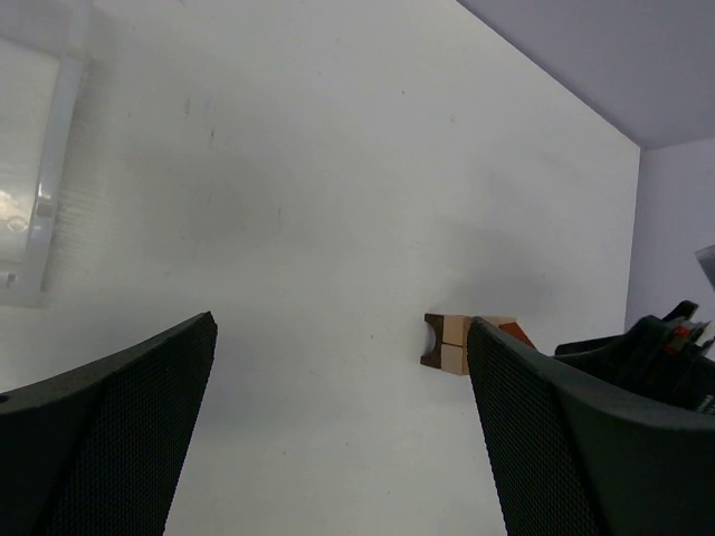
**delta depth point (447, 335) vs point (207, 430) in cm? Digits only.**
11.6

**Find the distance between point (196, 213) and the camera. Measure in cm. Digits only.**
35.4

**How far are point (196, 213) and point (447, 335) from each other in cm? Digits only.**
28.7

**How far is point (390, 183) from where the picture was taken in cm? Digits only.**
47.2

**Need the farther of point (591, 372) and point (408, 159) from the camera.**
point (408, 159)

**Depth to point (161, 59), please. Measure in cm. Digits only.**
33.6

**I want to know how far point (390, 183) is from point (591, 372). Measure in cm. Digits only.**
26.7

